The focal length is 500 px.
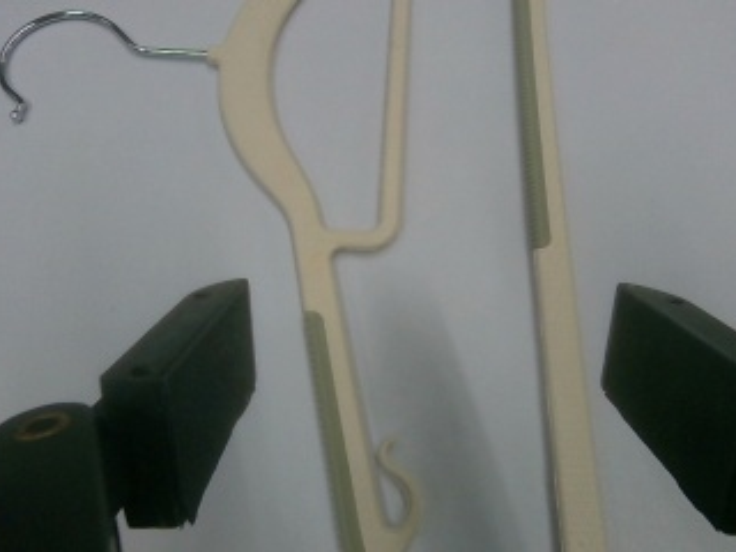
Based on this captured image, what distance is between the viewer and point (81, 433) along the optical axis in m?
0.064

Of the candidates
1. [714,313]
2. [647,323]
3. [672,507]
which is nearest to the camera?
[647,323]

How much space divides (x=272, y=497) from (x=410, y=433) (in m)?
0.044

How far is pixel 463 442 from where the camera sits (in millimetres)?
149

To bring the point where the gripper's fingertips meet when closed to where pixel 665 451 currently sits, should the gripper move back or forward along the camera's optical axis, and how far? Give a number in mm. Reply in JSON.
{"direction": "back", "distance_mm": 31}

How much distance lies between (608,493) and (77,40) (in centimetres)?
24.8

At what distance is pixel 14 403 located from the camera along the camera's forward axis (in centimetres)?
15.2

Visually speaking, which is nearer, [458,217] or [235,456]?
[235,456]

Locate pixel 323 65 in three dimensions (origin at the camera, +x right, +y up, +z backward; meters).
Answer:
(-0.017, 0.083, -0.197)

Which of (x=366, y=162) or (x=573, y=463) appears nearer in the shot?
(x=573, y=463)

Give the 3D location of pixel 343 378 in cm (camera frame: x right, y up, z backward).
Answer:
(-0.7, -3.1, -15.3)

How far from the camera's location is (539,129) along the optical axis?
0.187 metres

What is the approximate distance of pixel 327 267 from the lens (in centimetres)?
16.6

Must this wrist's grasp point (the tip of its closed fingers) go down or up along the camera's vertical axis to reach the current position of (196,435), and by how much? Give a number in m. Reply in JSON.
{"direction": "down", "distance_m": 0.018}

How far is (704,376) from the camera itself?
7.2 centimetres

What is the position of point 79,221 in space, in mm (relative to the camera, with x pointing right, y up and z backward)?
(-98, 18, -172)

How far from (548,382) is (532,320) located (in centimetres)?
2.1

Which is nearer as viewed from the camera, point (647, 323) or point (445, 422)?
point (647, 323)

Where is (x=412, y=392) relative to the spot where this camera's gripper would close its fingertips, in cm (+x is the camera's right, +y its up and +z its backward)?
(0.2, -2.9, -4.2)

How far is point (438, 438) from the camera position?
150mm

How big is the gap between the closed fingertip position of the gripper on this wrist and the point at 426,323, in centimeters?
5.1

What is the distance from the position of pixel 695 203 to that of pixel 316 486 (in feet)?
0.545

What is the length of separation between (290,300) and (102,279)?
6.2cm

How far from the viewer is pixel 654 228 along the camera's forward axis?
0.176 m

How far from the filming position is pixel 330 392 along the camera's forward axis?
0.152 m

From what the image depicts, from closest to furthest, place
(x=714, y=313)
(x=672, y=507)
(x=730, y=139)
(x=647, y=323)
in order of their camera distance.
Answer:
(x=647, y=323), (x=672, y=507), (x=714, y=313), (x=730, y=139)

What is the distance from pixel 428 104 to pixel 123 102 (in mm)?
115
